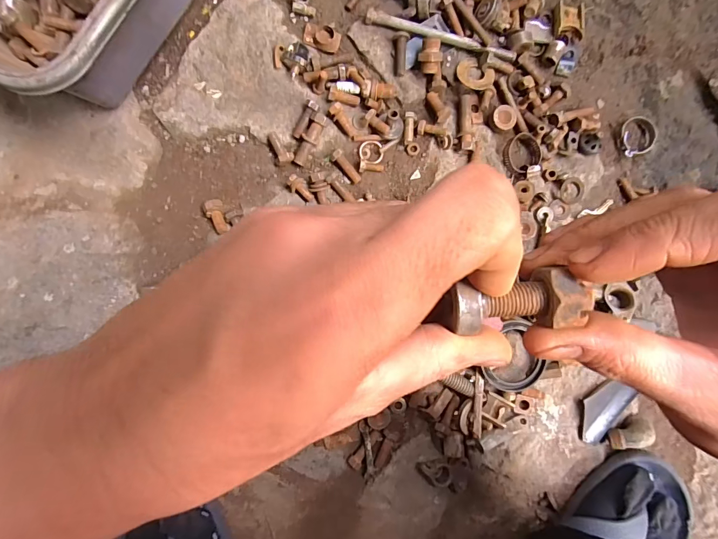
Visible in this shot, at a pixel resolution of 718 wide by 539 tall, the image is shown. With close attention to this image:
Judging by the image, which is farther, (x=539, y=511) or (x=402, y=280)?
(x=539, y=511)

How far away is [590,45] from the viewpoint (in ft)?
1.361

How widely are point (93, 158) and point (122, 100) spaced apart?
64 mm

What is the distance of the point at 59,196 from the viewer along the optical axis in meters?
0.386

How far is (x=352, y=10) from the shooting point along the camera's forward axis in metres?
0.395

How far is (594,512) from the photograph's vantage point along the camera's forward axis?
401 millimetres

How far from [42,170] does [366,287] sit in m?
0.448

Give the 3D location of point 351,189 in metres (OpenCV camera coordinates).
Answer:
(-0.008, -0.083, 0.404)

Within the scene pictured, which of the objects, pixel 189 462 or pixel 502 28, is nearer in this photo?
pixel 189 462

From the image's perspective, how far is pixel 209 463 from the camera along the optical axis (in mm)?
90

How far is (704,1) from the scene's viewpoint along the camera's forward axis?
1.365 feet

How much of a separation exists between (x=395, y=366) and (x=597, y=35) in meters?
0.472

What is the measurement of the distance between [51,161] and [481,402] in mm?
495

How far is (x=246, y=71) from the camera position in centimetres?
38.4

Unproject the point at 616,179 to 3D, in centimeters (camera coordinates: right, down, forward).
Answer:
(27.7, -9.6, 42.1)

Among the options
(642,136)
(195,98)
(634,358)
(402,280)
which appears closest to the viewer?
(402,280)

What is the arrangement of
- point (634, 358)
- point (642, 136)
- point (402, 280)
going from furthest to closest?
point (642, 136)
point (634, 358)
point (402, 280)

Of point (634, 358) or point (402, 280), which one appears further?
point (634, 358)

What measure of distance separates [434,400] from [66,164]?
0.440 meters

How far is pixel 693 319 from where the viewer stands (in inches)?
5.13

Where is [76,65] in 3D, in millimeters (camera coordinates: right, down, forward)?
(-194, -140, 270)

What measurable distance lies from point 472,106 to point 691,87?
0.763 feet

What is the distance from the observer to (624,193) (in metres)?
0.417
